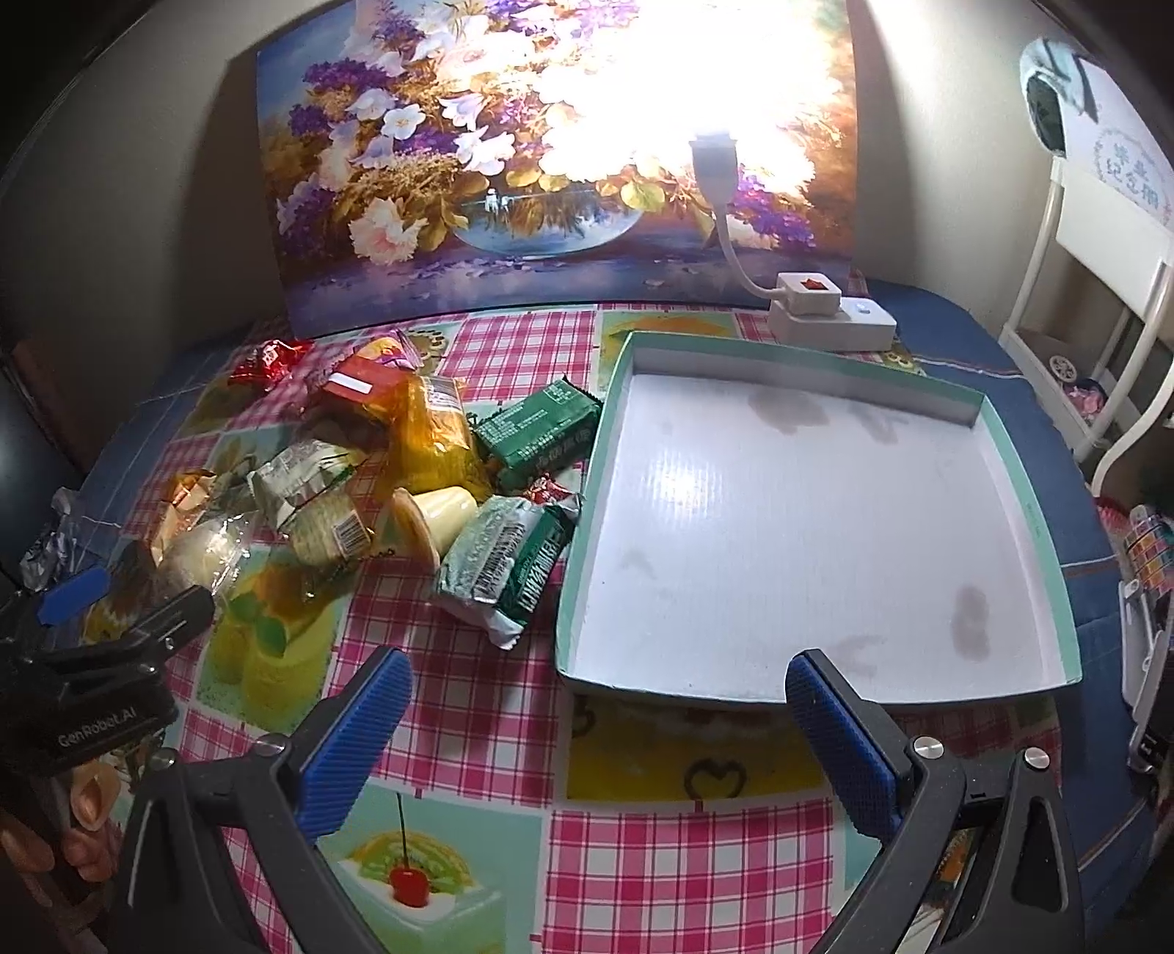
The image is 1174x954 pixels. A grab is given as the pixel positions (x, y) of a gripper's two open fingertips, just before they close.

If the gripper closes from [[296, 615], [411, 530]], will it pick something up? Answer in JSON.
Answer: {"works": false, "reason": "blocked"}

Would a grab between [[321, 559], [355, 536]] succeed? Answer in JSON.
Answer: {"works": false, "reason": "too_narrow"}

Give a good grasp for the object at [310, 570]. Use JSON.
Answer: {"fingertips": [[292, 575], [380, 511]]}

